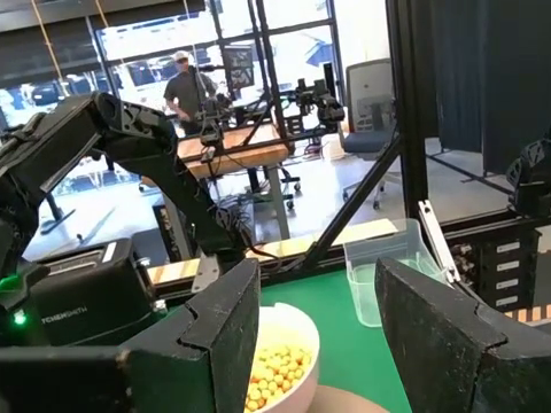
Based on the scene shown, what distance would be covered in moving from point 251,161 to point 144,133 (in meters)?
1.602

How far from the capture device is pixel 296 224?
309.6 cm

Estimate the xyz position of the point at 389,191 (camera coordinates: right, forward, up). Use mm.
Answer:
(1041, 3368, 140)

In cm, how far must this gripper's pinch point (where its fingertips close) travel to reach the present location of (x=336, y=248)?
64.8

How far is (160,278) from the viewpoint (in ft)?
2.628

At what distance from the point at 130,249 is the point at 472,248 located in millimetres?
631

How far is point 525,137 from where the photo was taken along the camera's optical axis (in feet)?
9.886

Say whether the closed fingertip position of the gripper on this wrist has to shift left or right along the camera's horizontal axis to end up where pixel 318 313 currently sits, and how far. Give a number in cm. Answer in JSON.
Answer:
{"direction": "right", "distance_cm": 5.7}

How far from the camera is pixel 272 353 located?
45.6 centimetres

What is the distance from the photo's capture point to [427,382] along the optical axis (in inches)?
2.98

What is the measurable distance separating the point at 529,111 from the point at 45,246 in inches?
170.04

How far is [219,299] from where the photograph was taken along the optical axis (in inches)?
3.02

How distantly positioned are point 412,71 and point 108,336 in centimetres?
62.9

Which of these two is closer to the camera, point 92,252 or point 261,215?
point 92,252

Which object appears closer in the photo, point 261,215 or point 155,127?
point 155,127

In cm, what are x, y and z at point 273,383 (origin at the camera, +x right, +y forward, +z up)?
(-0.2, 39.8, -19.2)

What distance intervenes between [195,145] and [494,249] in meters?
2.077

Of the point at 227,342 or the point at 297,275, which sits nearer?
the point at 227,342

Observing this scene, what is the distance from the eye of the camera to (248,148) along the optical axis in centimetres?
219.4

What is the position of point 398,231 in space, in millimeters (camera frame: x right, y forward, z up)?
(231, 691, -46)

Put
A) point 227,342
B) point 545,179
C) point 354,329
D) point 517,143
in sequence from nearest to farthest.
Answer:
point 227,342 → point 354,329 → point 545,179 → point 517,143

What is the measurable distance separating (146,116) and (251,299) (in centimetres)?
40.9

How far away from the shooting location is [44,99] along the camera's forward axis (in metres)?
4.042

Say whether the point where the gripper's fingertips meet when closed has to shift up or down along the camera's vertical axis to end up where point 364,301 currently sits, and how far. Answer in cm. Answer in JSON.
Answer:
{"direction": "down", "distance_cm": 11.6}

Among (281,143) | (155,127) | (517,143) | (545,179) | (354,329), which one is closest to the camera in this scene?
(155,127)

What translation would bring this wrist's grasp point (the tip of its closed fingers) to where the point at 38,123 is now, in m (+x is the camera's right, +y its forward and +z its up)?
(-0.222, 0.222, 0.094)

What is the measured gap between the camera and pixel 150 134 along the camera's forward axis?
45.1 cm
